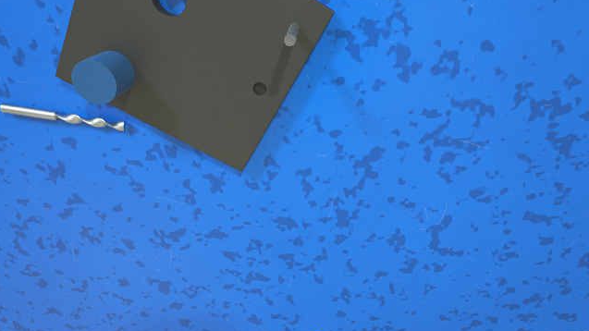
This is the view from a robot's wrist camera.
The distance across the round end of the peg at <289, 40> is 0.2 inches.
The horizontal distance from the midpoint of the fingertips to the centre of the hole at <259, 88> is 3.0 inches.
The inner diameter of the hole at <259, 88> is 0.3 inches.
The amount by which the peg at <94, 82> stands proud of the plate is 0.8 inches.
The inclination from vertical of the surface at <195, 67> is 90°.
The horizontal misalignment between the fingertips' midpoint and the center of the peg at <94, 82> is 4.9 inches.
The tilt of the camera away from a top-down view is 28°.
